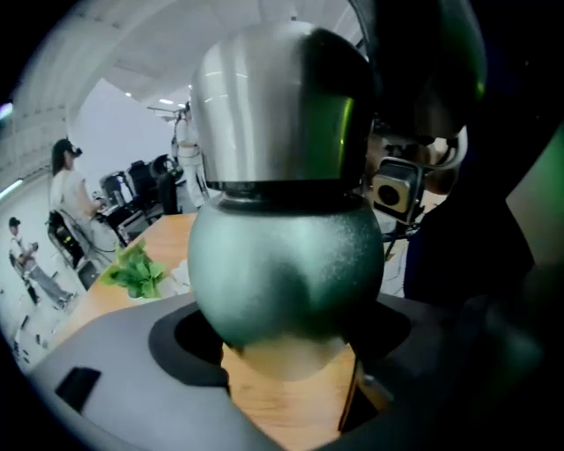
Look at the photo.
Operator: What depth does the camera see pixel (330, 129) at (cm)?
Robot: 3.6 cm
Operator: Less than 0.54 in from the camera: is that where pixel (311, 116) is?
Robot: No
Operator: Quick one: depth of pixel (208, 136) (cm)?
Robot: 4.2 cm
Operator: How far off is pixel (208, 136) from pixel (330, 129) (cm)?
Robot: 4.4 cm
